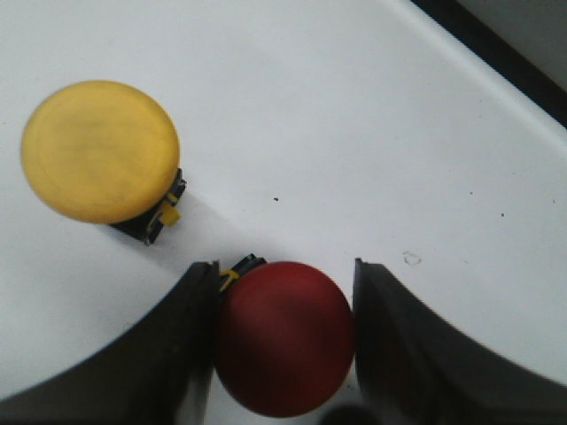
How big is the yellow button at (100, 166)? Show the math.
Actual size ≈ 3.7 cm
Endpoints: (100, 81), (100, 222)
Size in pixels = 222 - 81 = 141 px
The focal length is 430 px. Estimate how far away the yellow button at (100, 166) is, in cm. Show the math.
Depth = focal length × actual size / size in pixels = 430 × 3.7 / 141 = 11.3 cm
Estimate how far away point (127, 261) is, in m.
0.179
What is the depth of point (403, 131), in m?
0.223
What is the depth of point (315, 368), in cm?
10.9
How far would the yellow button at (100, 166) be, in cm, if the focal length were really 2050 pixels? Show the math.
Depth = focal length × actual size / size in pixels = 2050 × 3.7 / 141 = 53.8 cm
